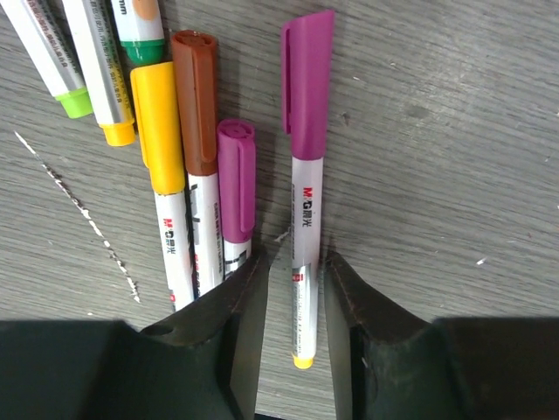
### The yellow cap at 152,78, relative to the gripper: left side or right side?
left

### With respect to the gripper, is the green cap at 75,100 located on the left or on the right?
left

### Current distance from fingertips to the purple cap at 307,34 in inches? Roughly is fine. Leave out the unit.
3

